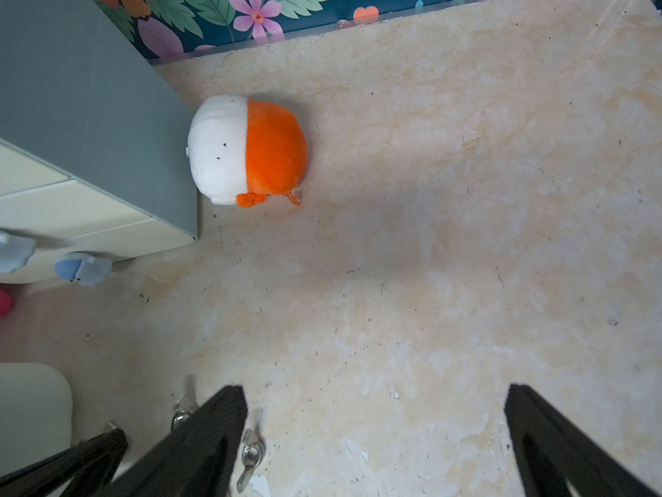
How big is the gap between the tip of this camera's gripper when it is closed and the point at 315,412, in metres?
0.14

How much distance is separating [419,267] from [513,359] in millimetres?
96

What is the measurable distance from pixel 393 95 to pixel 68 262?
1.044ft

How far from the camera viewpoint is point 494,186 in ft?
0.79

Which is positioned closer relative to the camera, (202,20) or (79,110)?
(79,110)

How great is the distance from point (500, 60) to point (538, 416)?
336 mm

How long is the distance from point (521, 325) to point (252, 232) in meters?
0.24

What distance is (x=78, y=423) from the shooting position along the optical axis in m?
0.25

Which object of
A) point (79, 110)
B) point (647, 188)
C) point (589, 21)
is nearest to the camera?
point (79, 110)

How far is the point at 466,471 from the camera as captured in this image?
188mm

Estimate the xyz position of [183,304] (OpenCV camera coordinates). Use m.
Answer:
(-0.129, 0.046, 0.266)

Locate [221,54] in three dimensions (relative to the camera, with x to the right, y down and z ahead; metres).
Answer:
(-0.127, -0.215, 0.345)

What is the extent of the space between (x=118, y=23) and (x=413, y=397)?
0.47 metres

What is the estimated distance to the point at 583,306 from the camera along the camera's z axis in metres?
0.20

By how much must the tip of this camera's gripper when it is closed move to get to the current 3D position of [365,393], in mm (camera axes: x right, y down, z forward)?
(16, 55, 120)

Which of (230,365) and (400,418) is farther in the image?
(230,365)

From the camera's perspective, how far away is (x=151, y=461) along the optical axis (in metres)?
0.08

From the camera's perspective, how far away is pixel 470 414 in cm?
19.7

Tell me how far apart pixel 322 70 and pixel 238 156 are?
161 millimetres

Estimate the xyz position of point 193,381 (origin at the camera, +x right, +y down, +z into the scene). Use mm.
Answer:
(-111, 102, 245)

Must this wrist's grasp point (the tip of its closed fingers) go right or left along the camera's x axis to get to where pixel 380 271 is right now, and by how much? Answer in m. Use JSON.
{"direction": "right", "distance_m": 0.033}

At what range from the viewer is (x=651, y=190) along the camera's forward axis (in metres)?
0.21

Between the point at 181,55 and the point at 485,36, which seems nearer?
the point at 485,36

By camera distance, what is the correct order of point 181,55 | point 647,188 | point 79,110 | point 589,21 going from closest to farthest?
1. point 79,110
2. point 647,188
3. point 589,21
4. point 181,55

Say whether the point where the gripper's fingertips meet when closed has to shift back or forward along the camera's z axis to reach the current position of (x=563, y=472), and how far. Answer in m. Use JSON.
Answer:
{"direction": "back", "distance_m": 0.035}

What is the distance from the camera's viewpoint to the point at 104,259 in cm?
25.7

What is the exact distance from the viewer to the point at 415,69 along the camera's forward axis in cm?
29.3
